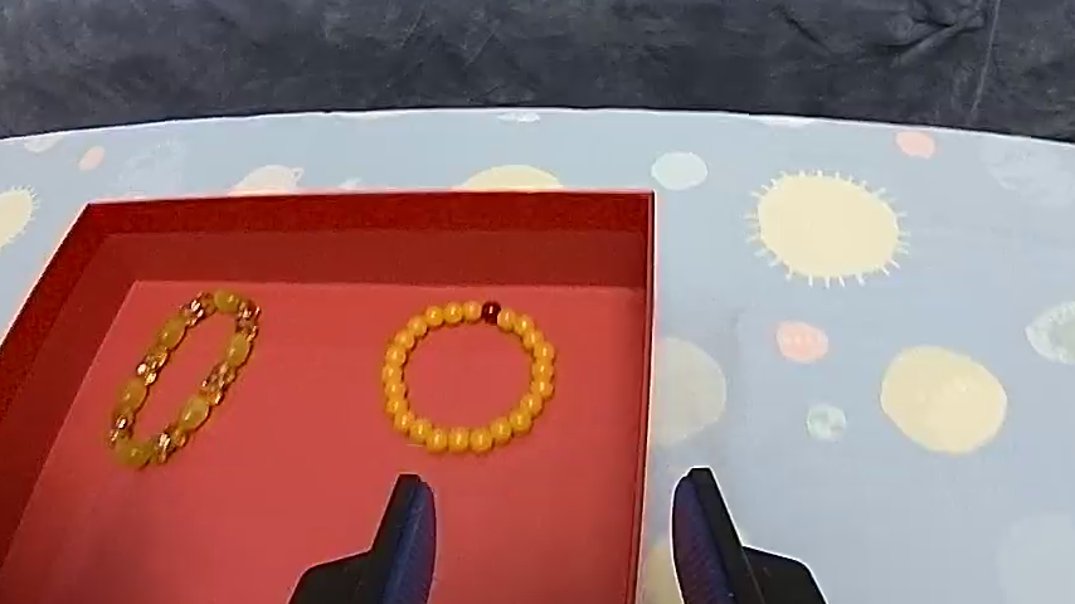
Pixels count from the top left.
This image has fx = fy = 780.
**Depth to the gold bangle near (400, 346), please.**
The gold bangle near (400, 346) sits 282 millimeters from the camera.

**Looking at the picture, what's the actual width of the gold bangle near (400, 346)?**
The width across the gold bangle near (400, 346) works out to 61 millimeters.

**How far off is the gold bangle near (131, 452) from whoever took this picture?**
In camera coordinates, the gold bangle near (131, 452) has a depth of 261 millimeters.

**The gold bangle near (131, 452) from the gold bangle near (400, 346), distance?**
The distance separating the gold bangle near (131, 452) and the gold bangle near (400, 346) is roughly 113 millimeters.

